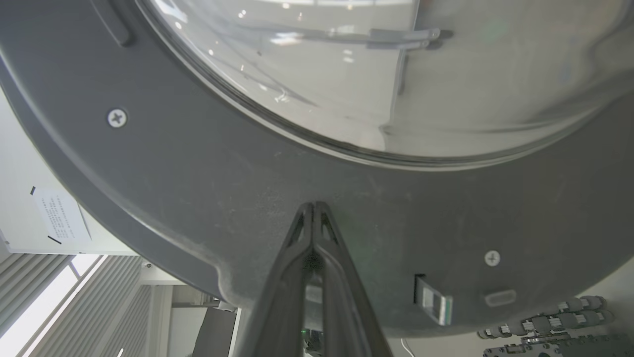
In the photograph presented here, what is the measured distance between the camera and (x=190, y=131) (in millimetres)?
101

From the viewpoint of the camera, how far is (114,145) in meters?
0.099

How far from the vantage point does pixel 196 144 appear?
10.0 cm

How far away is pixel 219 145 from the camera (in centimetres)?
10.1

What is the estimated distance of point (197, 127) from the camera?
10.2cm

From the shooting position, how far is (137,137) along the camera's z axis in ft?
0.323

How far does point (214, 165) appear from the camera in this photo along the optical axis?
10.1 centimetres

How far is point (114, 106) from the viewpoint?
0.100 metres

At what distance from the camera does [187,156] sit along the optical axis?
10.0cm
